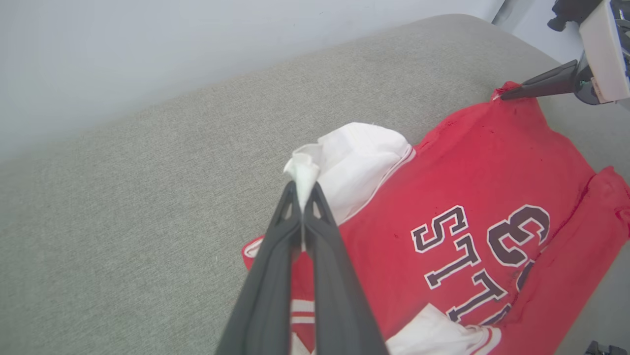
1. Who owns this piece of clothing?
The photo can't tell me that.
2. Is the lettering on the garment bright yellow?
No, the lettering is dark with a white outline.
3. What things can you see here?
I can see a red and white garment on a grey surface, a dark gripper in front holding a bit of white fabric, and part of another gripper at the upper right.
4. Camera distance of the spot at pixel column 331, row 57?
420 mm
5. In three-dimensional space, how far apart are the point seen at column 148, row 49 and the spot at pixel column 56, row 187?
292 mm
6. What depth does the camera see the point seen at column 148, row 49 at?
427 mm
